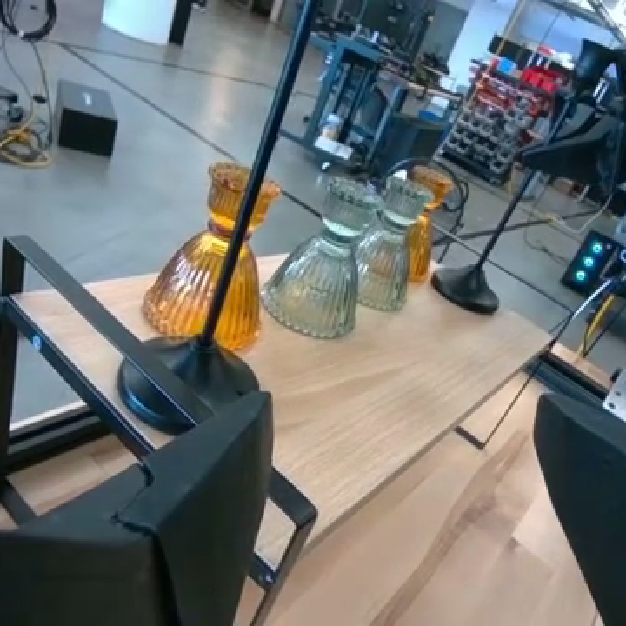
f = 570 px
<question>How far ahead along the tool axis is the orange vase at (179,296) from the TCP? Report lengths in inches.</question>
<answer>approximately 8.6 inches</answer>
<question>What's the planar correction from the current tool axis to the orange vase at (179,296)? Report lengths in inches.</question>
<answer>4.5 inches left; 1.8 inches down</answer>
